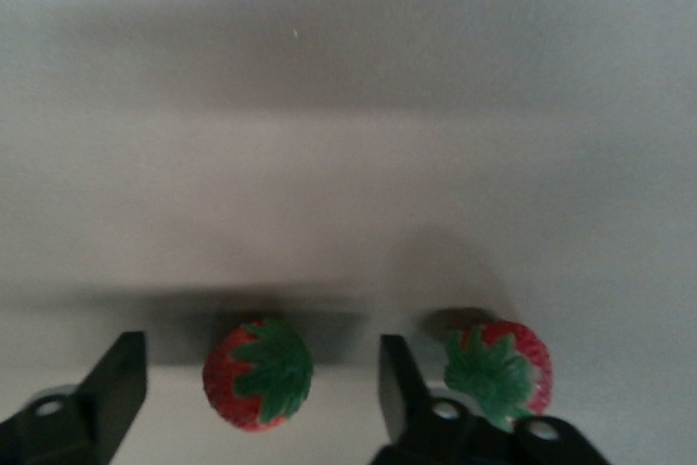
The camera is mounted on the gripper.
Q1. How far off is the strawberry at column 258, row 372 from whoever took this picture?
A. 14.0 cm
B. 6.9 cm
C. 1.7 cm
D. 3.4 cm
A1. A.

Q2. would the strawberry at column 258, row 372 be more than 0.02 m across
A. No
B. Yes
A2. B.

